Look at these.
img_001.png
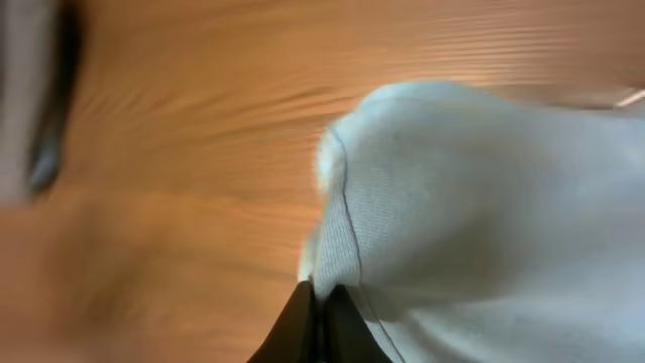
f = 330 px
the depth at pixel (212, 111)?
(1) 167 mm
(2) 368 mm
2
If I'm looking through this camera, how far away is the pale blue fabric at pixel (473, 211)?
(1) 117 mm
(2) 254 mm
2
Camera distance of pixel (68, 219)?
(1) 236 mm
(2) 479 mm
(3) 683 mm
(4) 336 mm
2
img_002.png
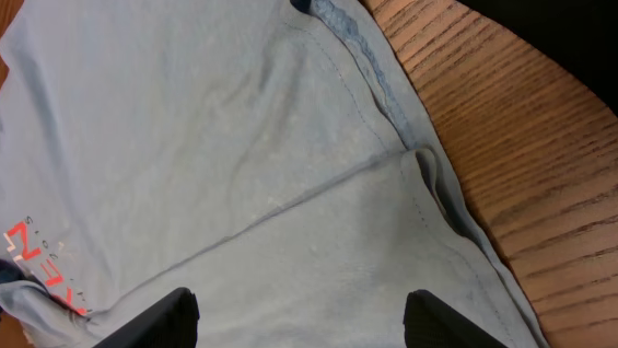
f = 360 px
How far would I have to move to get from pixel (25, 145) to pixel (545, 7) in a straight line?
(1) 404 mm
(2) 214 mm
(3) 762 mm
1
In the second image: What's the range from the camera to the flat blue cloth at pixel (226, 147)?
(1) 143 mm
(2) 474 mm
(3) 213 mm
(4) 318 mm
3
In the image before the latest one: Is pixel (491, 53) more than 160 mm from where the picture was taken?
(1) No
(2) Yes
2
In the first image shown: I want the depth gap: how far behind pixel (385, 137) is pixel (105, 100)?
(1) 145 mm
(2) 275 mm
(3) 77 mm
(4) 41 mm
1
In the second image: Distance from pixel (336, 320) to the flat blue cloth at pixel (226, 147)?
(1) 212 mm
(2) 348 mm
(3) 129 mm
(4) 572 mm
3
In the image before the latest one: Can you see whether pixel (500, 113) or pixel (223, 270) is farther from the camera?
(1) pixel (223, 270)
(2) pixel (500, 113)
1
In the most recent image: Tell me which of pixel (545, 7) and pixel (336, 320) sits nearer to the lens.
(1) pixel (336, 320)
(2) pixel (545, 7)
2
